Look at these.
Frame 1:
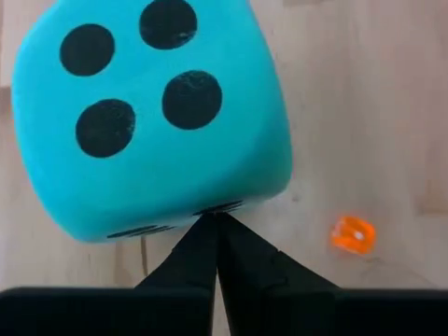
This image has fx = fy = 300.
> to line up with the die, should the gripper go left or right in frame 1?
left
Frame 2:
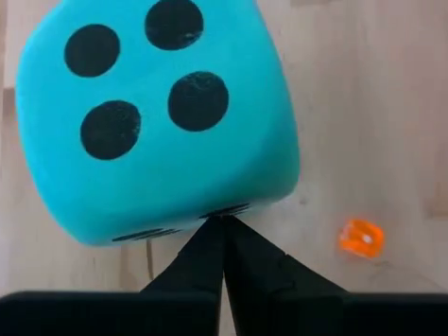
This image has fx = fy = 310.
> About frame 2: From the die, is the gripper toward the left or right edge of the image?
right
